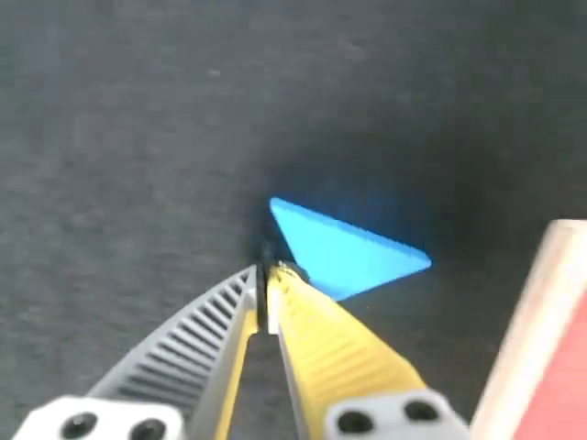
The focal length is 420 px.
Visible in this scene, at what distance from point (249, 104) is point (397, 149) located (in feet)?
0.13

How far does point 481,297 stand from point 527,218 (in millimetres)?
26

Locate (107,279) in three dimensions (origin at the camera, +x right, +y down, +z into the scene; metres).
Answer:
(-0.052, 0.019, 0.123)

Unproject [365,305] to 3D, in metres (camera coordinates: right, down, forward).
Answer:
(0.025, 0.028, 0.126)

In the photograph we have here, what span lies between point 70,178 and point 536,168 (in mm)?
119

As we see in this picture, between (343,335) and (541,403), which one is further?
(541,403)

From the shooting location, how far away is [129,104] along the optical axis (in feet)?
0.33

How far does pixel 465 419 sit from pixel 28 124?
16.1cm

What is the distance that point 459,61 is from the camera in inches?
3.73

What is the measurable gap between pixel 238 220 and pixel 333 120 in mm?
37

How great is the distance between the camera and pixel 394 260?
0.12m

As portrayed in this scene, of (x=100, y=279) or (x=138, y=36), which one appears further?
(x=100, y=279)

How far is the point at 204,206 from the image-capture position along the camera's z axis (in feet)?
0.37

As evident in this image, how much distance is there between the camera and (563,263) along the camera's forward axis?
0.366 ft

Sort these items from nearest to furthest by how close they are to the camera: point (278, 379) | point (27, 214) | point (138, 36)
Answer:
point (138, 36) < point (27, 214) < point (278, 379)

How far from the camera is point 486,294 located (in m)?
0.12

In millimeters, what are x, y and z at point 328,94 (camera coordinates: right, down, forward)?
(11, -29, 99)

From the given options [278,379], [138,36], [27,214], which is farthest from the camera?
[278,379]

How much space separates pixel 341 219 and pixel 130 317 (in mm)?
71

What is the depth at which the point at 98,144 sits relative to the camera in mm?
105

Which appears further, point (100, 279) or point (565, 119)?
point (100, 279)

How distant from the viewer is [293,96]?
0.328 feet

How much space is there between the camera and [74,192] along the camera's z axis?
111mm
